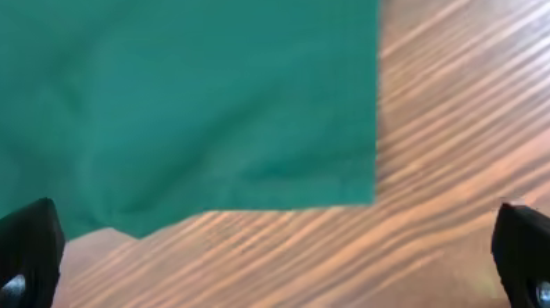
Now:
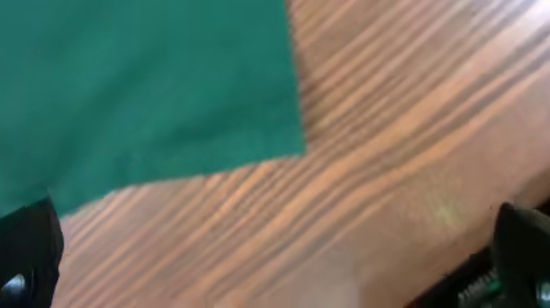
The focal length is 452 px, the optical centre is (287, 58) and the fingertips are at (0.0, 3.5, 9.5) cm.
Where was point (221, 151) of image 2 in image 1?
[299, 191]
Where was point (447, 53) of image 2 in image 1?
[510, 133]
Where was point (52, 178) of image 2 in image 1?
[150, 196]
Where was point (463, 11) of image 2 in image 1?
[530, 99]
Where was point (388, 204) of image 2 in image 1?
[436, 260]
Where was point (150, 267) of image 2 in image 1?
[214, 285]
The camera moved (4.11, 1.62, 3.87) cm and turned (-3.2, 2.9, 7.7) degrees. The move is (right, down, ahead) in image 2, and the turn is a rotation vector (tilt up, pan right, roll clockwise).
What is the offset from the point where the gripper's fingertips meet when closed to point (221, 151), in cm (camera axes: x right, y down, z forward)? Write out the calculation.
Same point in image 1: (299, 191)
Lens distortion: small
With the camera's turn undone = (299, 191) rotated by (3.2, -2.9, -7.7) degrees = (292, 163)
Disparity in x = 292 − 221 = 71 px
Pixels from centre = 292 − 287 = 5 px
Depth = (focal length × move right − pixels from centre × move ahead) / disparity = (452 × 4.11 − 5 × 3.87) / 71 = (1857.72 − 19.35) / 71 = 1838.37 / 71 = 25.9 cm
Right of the camera = (x − centre x) × depth / focal length = (221 − 287) × 25.9 / 452 = -3.8 cm
Down from the camera = (y − centre y) × depth / focal length = (151 − 58) × 25.9 / 452 = 5.3 cm
Offset = (right, down, depth) − fingertips = (-3.8, 5.3, 25.9) − (0.0, 3.5, 9.5) = (-3.8, 1.8, 16.4) cm
Would the fingertips close on that exact spot? no
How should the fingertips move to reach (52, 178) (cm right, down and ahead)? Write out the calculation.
Same point in image 1: (150, 196)
Lens distortion: small
With the camera's turn undone = (150, 196) rotated by (3.2, -2.9, -7.7) degrees = (145, 189)
Disparity in x = 145 − 52 = 93 px
Pixels from centre = 145 − 287 = -142 px
Depth = (focal length × move right − pixels from centre × move ahead) / disparity = (452 × 4.11 − (-142) × 3.87) / 93 = (1857.72 − (-549.54)) / 93 = 2407.26 / 93 = 25.9 cm
Right of the camera ≈ -13.6 cm
Down from the camera ≈ 7.0 cm
Offset = (right, down, depth) − fingertips = (-13.6, 7.0, 25.9) − (0.0, 3.5, 9.5) = (-13.6, 3.5, 16.4) cm
Would the fingertips close on that exact spot? no
